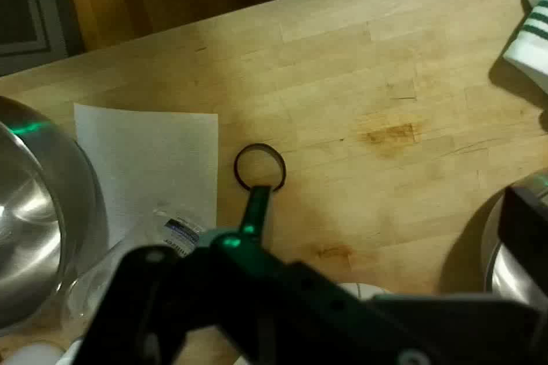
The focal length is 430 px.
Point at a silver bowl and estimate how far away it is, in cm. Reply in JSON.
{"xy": [11, 171], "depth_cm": 50.5}
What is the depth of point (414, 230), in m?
0.502
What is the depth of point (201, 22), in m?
0.463
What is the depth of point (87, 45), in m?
1.311
